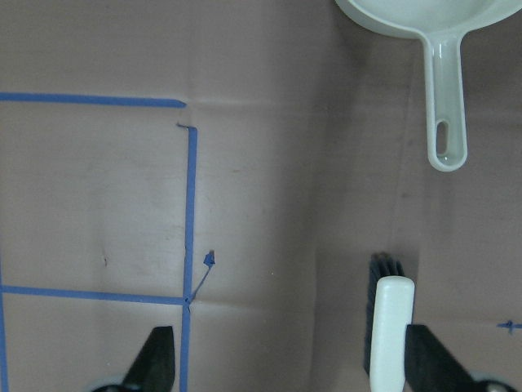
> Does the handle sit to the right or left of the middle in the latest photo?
right
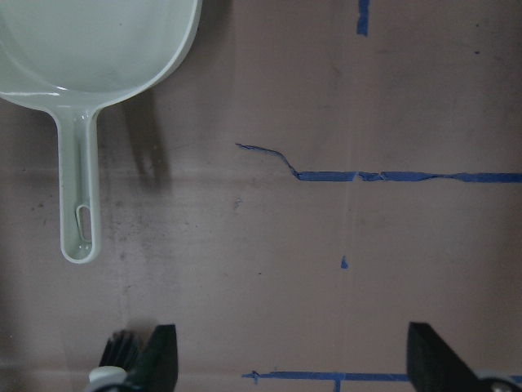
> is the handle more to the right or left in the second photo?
left
